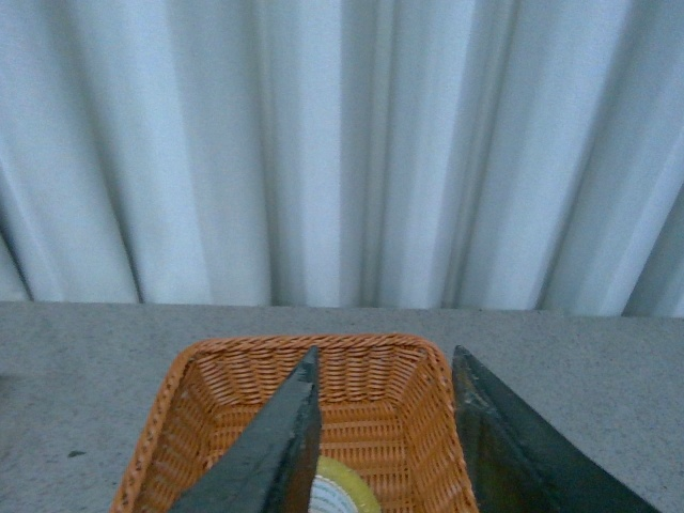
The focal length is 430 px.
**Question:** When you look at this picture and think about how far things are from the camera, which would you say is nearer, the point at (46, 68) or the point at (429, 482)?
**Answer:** point at (429, 482)

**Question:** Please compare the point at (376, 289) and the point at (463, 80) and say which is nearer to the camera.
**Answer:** point at (463, 80)

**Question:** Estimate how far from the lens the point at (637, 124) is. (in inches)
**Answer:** 18.2

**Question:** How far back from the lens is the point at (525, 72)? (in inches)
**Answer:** 17.2

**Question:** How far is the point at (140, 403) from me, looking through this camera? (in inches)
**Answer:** 16.5

